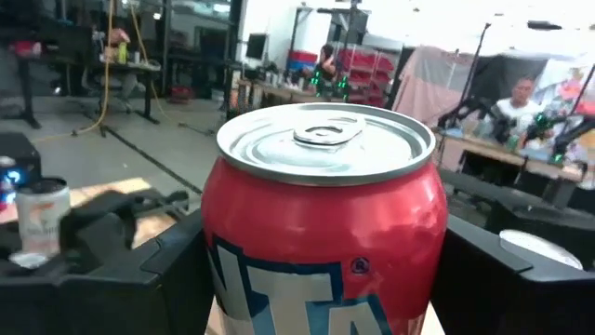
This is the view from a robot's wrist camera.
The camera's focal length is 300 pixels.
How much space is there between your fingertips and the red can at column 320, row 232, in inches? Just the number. 2.1
